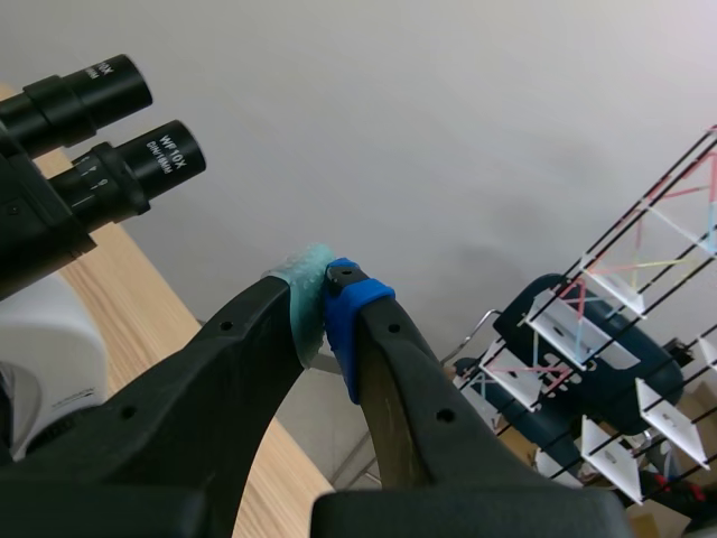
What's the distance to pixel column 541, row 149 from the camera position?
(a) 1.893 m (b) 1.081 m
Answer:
b
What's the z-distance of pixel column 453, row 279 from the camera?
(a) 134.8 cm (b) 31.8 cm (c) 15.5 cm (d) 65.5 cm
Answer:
a
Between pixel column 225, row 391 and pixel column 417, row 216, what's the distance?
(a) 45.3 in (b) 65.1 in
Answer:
a
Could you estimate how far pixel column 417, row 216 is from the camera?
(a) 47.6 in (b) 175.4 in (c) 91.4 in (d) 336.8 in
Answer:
a
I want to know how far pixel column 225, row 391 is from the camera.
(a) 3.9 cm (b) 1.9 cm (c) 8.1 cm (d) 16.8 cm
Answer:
c
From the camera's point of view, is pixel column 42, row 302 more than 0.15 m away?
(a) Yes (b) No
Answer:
a
